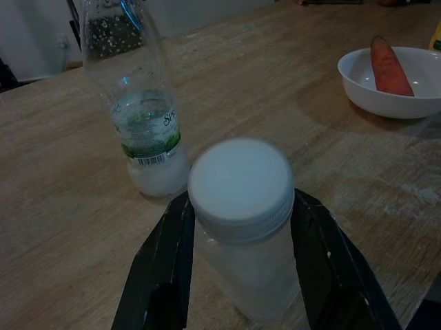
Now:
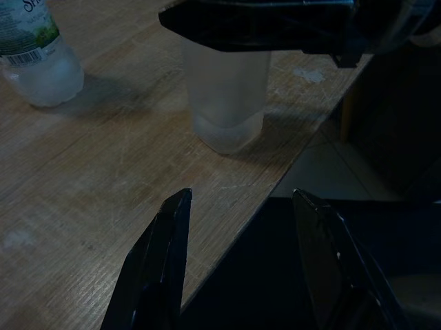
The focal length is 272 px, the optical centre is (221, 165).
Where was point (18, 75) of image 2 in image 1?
[141, 172]
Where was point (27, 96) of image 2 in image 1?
[141, 188]
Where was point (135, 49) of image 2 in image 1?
hidden
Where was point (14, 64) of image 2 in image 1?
[141, 164]
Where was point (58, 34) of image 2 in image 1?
[180, 138]
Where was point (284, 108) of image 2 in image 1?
[398, 233]
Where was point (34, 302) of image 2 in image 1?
out of view
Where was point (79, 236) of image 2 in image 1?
out of view
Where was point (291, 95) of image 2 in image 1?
[403, 217]
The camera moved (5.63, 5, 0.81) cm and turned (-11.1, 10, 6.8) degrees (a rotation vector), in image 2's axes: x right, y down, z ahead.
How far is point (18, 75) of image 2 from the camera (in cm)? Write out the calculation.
Same point in image 1: (141, 172)
Lens distortion: too large to triangulate
Estimated depth ≈ 23.8 cm
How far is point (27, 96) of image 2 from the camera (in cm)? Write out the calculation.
Same point in image 1: (141, 188)
Lens distortion: too large to triangulate
Estimated depth ≈ 25.7 cm
